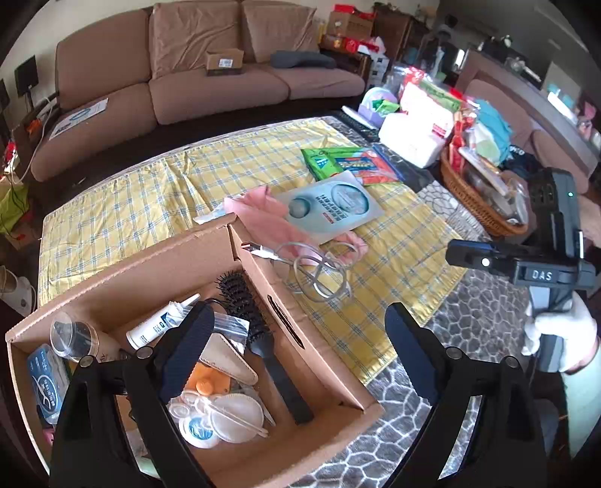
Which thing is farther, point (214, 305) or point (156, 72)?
point (156, 72)

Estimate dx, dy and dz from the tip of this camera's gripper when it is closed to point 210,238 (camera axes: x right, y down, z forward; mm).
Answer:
(-89, -38, 94)

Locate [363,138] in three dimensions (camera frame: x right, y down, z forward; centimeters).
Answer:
(18.2, -29.2, 59.2)

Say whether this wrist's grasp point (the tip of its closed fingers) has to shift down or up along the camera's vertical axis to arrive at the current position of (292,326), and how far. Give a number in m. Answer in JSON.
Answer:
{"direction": "down", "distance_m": 0.036}

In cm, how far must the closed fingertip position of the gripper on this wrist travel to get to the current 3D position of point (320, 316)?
15.8

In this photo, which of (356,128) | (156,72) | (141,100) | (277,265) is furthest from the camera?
(156,72)

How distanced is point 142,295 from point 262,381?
0.162m

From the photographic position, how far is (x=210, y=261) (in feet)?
0.820

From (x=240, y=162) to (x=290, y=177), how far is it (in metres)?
0.107

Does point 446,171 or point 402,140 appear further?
point 402,140

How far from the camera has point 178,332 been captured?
0.269ft

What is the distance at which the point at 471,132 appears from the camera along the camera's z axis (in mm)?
482

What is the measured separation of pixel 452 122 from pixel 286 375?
682 millimetres

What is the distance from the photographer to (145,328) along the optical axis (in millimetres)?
204

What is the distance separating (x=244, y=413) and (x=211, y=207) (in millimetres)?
297

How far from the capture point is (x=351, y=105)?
1268mm

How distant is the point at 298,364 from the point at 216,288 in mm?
133

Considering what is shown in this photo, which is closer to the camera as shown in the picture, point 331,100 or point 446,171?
point 446,171

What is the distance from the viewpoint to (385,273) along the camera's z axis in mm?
331

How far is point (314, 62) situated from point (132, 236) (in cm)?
132.2

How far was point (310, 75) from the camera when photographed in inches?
40.18

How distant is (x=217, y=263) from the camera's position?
25.8 cm

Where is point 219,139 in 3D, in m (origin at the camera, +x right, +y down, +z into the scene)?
(-0.184, -0.238, 0.480)

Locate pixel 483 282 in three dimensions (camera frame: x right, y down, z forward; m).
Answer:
(0.370, 0.082, 0.350)

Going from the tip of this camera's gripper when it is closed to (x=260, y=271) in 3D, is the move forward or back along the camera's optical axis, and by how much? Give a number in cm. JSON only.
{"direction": "forward", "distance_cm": 6.9}

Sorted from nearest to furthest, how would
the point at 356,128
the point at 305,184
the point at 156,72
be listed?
1. the point at 305,184
2. the point at 356,128
3. the point at 156,72

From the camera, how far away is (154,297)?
0.225 m
